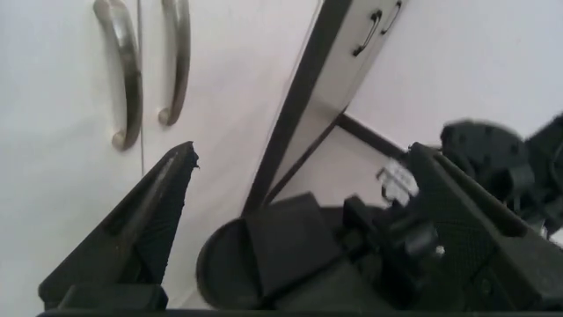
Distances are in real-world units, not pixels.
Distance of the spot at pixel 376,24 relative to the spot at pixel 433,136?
Roughly 0.534 m
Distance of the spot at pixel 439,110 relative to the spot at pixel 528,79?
Roughly 0.240 m
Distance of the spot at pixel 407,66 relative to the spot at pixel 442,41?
Roughly 0.119 m
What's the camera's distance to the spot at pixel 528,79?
Roughly 0.814 m
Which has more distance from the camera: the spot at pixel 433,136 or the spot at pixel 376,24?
The spot at pixel 433,136
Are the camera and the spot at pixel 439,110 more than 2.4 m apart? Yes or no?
No
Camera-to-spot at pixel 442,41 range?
Roughly 0.855 m
